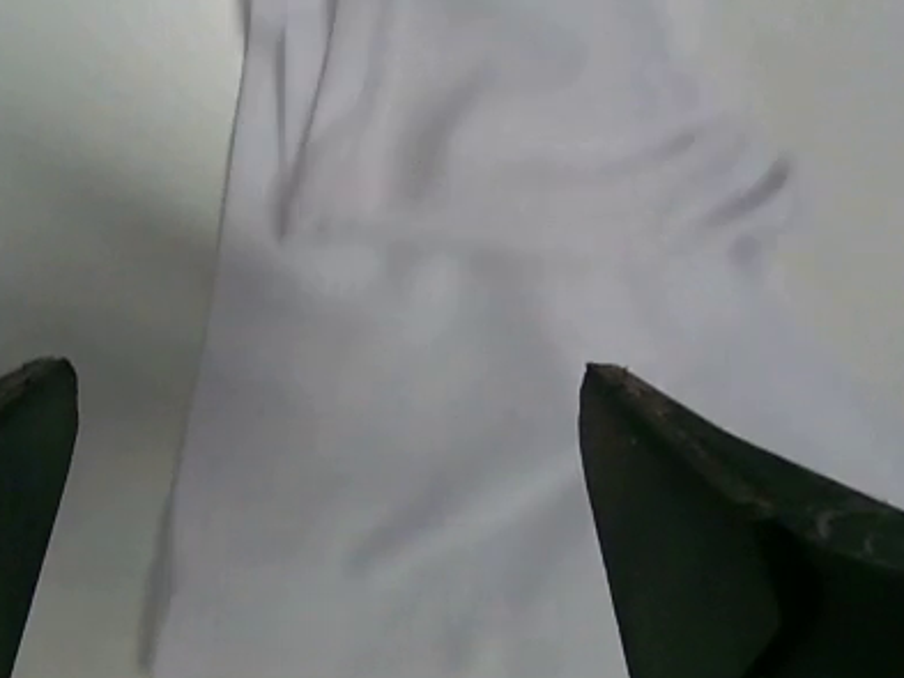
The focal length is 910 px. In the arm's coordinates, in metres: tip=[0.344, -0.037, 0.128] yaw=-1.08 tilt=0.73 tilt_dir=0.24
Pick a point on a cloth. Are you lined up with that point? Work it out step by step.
Cloth: at (488, 196)
Going straight down, the gripper lands at: (254, 266)
Error right in the image ≈ 0.070 m
Error up in the image ≈ 0.018 m
Image right, in the arm's axes = (cos(yaw), sin(yaw)) = (cos(-1.08), sin(-1.08)) = (0.471, -0.882)
Image up, in the arm's axes = (-sin(yaw), cos(yaw)) = (0.882, 0.471)
Move = error right × image right + error up × image up = 0.070 × (0.471, -0.882) + 0.018 × (0.882, 0.471) = (0.049, -0.053) m
New position = tip + move = (0.344, -0.037) + (0.049, -0.053) = (0.393, -0.090) m
Length of the move = √(0.049² + (-0.053)²) = 0.072 m
Lined up (within 0.02 m)? 0.072 ≥ 0.02, so no
